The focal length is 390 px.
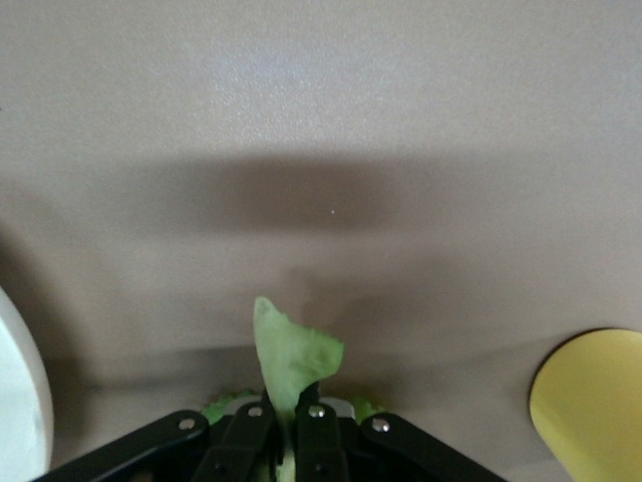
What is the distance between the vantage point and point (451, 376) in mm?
171

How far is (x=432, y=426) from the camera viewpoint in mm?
177

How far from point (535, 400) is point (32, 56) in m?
0.24

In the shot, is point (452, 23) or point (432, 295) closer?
point (452, 23)

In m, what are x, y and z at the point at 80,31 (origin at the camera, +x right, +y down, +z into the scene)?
(-0.086, -0.075, 0.137)

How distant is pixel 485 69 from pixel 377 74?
40 millimetres

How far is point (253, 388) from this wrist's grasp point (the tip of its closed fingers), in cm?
2.2

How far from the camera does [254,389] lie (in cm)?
17.1

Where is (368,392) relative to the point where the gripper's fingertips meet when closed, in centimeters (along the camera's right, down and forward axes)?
(3.1, 0.7, 0.9)

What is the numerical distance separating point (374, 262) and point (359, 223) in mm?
17

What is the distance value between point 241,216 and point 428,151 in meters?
0.08

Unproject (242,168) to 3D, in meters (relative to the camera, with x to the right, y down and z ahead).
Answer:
(-0.031, -0.029, 0.149)

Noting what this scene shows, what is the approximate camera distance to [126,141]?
0.478 feet

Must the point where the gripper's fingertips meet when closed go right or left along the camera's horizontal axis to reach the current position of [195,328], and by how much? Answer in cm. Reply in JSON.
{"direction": "left", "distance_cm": 4.4}

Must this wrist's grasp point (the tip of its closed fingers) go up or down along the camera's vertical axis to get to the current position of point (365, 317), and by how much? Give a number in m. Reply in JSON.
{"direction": "up", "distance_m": 0.028}

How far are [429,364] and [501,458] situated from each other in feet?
0.21

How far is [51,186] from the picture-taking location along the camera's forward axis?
14.9 cm

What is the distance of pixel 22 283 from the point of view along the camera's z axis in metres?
0.16

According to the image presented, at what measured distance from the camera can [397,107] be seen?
144 mm

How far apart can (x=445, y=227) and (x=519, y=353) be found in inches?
2.66

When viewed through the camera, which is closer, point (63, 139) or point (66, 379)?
point (63, 139)

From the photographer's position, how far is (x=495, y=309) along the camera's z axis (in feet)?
0.54

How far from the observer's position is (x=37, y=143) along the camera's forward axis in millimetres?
145

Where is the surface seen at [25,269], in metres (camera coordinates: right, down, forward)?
(-0.121, 0.011, 0.156)
